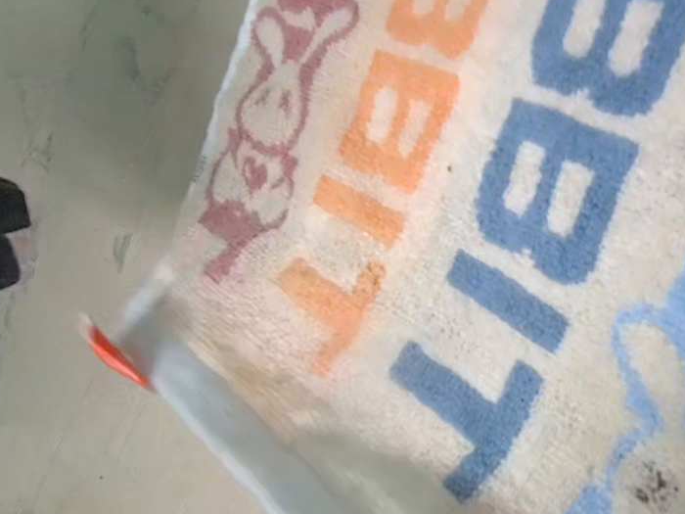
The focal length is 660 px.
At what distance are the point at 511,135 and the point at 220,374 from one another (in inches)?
4.72

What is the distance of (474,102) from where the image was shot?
170 mm

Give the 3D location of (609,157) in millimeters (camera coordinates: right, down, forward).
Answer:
(58, -21, 135)

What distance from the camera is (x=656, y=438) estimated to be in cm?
11.8

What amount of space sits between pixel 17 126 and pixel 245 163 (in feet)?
0.924

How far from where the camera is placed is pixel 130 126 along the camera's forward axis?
0.359 meters

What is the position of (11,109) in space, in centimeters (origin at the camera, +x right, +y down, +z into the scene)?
(-19.4, -8.5, 49.9)

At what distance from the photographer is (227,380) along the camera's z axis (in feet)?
0.732

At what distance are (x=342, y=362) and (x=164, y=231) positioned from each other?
14.8 cm

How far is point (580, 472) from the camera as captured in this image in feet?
0.424

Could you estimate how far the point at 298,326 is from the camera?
0.208 m

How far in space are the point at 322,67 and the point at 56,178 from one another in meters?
0.242

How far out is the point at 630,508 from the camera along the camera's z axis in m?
0.120

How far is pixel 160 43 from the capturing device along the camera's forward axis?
35.1 cm

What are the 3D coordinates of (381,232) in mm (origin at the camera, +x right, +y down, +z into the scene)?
(13, -6, 190)

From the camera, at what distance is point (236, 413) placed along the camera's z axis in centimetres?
21.0

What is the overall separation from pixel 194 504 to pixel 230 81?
0.148 metres
